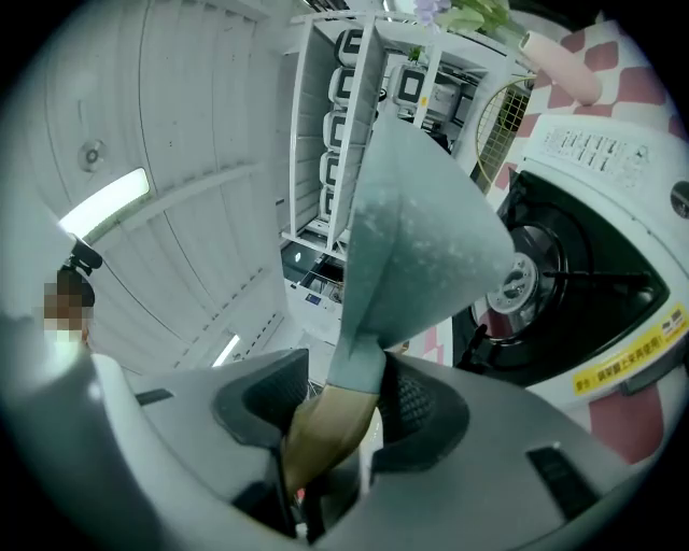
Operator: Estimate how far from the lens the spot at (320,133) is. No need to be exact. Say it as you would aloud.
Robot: four feet
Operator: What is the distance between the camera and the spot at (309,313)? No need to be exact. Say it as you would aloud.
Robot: fifteen feet
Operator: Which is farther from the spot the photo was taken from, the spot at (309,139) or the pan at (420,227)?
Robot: the spot at (309,139)
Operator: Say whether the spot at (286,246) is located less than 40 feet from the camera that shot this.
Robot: yes
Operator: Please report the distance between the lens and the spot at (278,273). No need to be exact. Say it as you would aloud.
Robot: eleven feet
